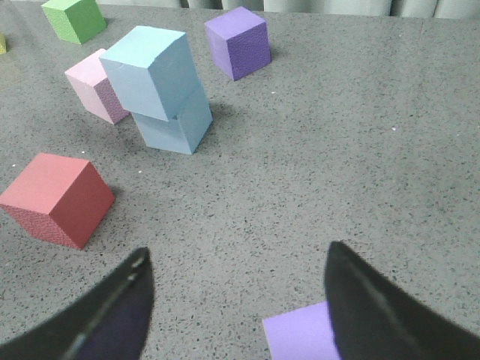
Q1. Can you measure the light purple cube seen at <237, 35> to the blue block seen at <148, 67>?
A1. 17.4 centimetres

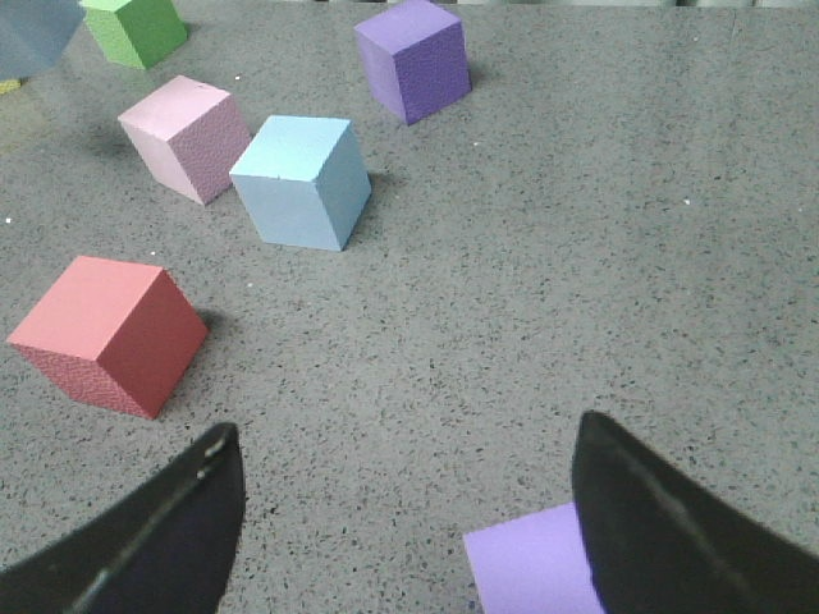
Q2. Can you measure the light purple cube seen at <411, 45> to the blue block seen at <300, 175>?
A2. 14.6 centimetres

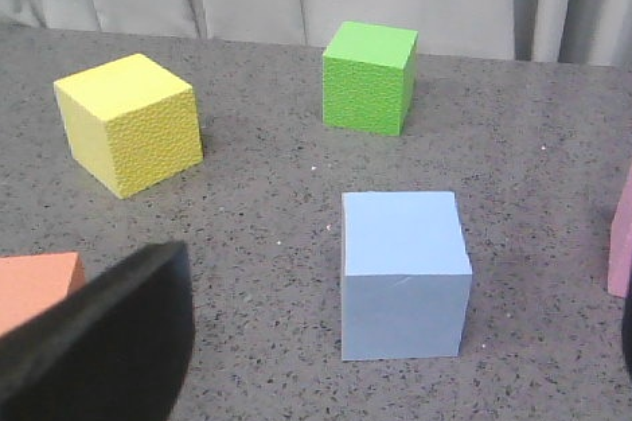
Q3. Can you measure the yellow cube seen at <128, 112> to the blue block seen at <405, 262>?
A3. 20.1 centimetres

